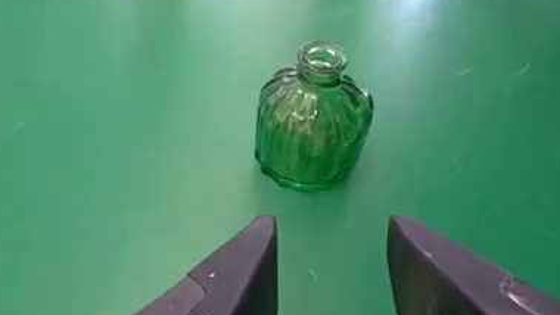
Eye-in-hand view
To grasp the green vase, the gripper must open about 6.5 cm.
Seen from the camera, the green vase lies at a depth of 26.1 cm.
